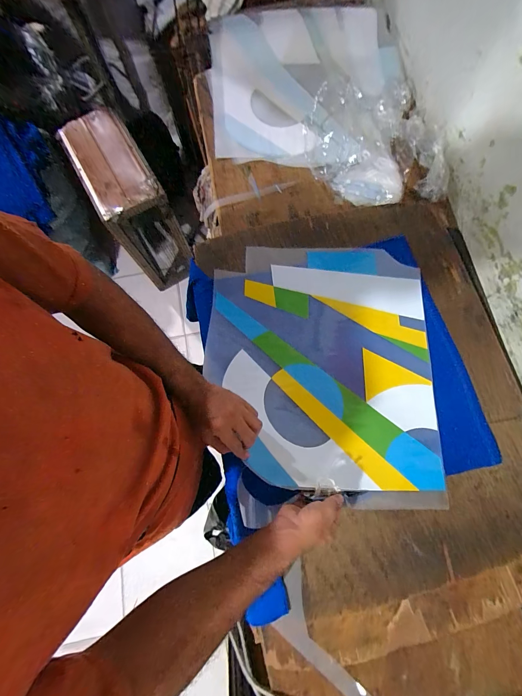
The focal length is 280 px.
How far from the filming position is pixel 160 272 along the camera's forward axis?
1.50m

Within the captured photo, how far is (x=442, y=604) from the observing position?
1.608 ft

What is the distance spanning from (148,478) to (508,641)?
0.66m

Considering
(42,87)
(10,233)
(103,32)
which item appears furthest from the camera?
(103,32)

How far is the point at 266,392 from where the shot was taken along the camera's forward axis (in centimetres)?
56.6

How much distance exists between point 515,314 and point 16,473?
86.8 centimetres

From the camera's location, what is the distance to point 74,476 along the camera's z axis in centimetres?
25.0

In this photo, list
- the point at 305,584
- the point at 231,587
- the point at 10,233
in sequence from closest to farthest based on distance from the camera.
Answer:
the point at 10,233 → the point at 231,587 → the point at 305,584

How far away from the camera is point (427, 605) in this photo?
0.49 m

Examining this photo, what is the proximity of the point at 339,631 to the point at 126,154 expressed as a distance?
1.45 m

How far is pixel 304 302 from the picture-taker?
62.6 centimetres

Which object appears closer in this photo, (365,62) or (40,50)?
(365,62)

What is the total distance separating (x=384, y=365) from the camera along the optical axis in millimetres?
604

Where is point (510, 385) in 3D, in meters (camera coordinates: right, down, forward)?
(0.523, 0.079, 0.594)

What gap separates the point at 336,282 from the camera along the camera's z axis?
66.0 cm

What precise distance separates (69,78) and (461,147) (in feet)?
5.94

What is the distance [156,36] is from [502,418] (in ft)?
4.83

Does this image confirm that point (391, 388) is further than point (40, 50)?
No

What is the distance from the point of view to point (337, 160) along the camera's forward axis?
0.69 metres

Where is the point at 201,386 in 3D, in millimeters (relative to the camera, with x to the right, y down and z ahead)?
(-97, 62, 459)

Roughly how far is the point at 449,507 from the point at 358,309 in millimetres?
416

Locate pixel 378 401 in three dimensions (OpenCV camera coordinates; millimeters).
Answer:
(239, 109, 574)

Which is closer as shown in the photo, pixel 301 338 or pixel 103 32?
pixel 301 338
